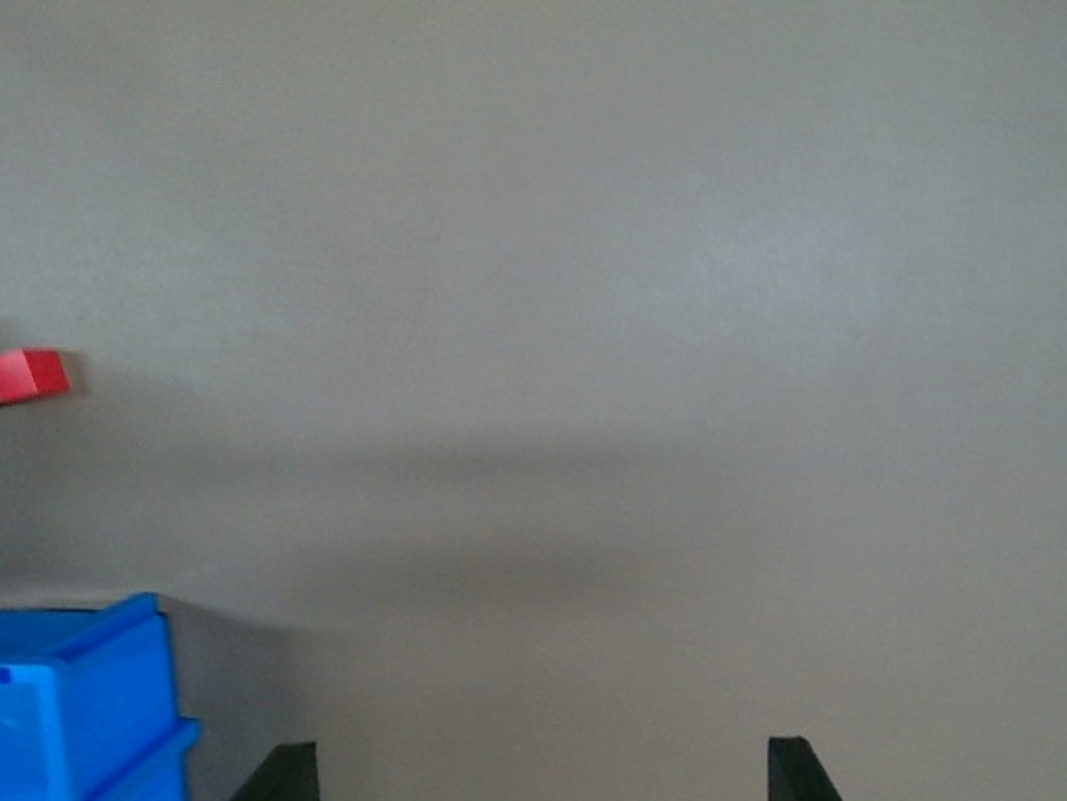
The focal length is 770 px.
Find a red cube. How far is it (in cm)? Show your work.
Position in the image: (36, 373)
Endpoints: (21, 350), (31, 396)
Span in pixels = sqrt((31 - 21)^2 + (396 - 350)^2) = 47 px
Real span ≈ 3.5 cm
Depth = focal length * real span / span in pixels = 770 * 3.5 / 47 = 57.3 cm
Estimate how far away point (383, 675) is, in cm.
64.6
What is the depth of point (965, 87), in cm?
52.8
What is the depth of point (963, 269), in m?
0.55
